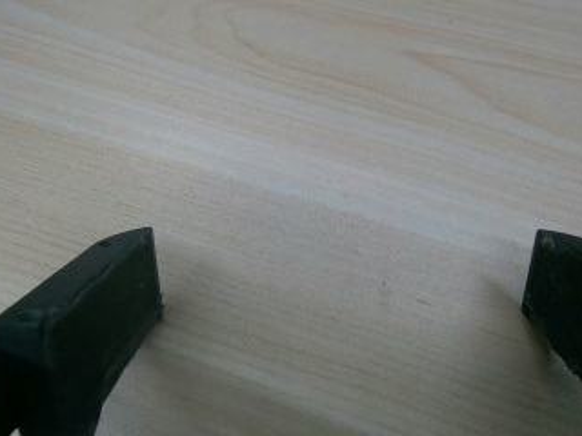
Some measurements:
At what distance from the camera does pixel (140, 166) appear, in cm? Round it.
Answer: 12 cm
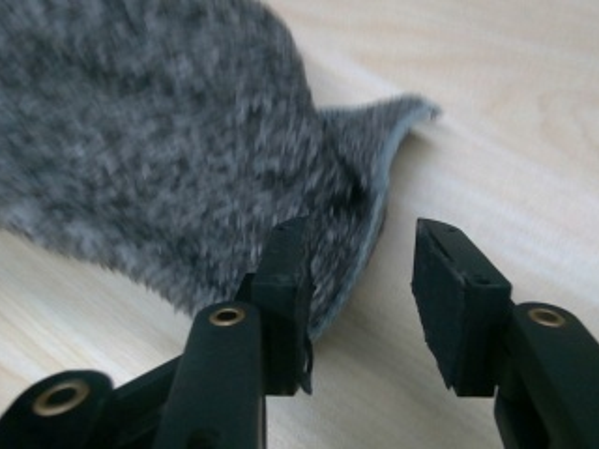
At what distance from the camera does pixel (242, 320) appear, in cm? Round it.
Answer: 7 cm
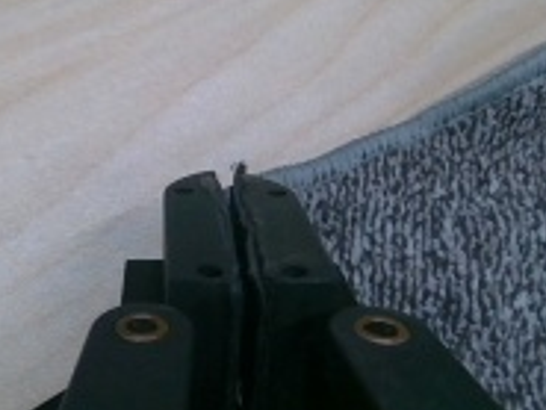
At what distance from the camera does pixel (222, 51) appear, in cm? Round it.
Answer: 14 cm
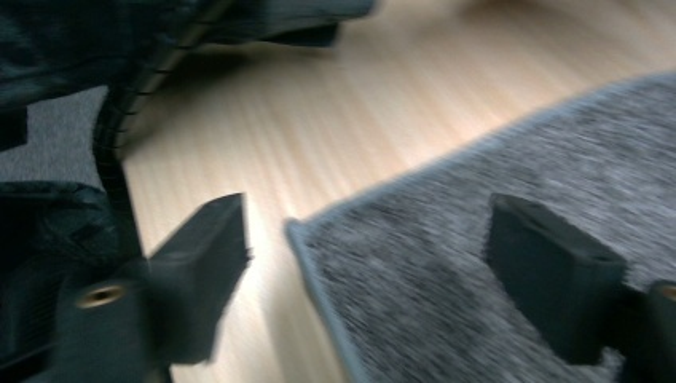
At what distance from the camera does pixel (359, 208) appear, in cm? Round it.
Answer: 13 cm
